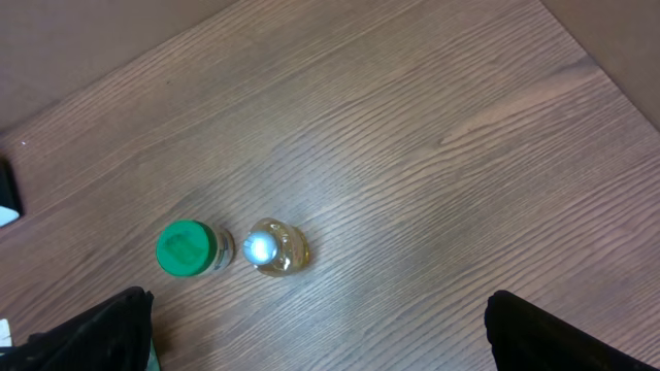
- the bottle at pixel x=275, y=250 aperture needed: 62 mm
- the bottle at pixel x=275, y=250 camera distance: 366 mm
